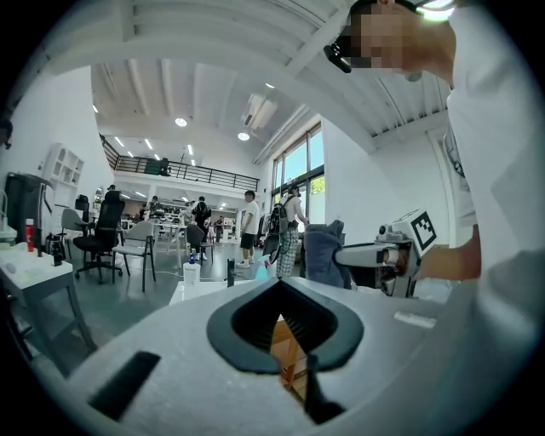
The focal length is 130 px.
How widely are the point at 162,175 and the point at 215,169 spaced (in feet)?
8.705

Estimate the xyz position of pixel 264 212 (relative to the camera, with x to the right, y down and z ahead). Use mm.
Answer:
(-541, -177, 6045)

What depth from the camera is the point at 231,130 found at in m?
5.656

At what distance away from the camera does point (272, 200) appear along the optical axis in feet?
19.973

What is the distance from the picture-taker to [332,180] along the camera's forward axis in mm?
2833

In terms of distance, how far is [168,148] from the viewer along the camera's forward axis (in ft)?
15.934

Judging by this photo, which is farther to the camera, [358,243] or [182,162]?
[182,162]

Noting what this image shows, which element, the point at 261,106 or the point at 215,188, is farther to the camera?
the point at 215,188

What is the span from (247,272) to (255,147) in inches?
259.99

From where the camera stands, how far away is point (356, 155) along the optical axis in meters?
2.281

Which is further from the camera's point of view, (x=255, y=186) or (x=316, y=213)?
(x=255, y=186)

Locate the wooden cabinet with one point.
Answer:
[289,345]

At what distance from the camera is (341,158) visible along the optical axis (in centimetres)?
261.0

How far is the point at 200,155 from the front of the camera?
18.529 feet

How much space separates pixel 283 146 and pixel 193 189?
4.567 m

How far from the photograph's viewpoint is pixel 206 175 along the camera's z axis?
18.729 feet

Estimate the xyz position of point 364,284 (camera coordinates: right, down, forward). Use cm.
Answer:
(17.3, 13.5, 20.5)

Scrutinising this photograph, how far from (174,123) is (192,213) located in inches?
239.01
